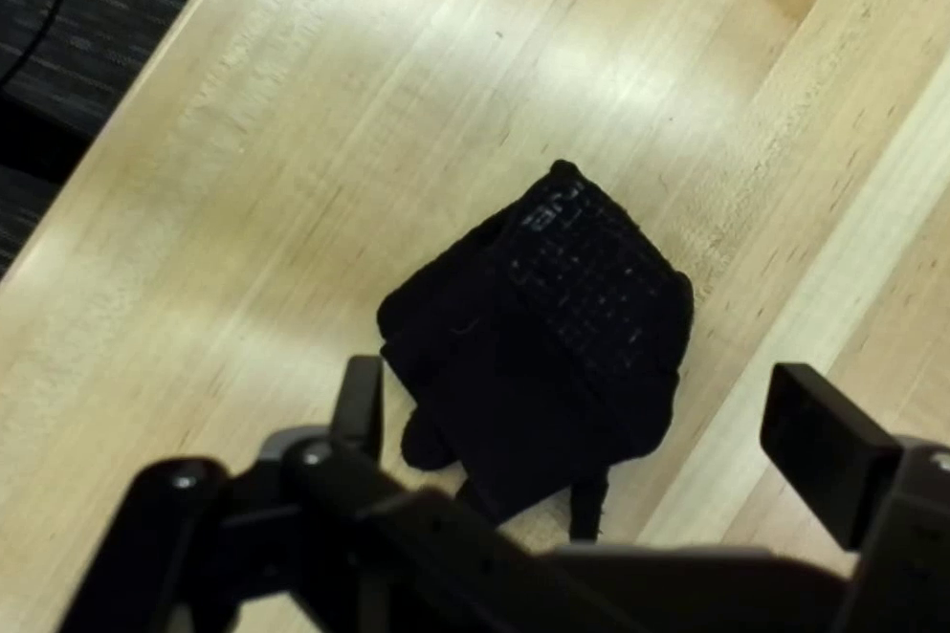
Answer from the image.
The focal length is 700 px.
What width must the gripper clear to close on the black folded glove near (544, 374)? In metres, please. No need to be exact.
~0.10 m.
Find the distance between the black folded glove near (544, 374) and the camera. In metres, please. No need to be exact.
~0.24 m.
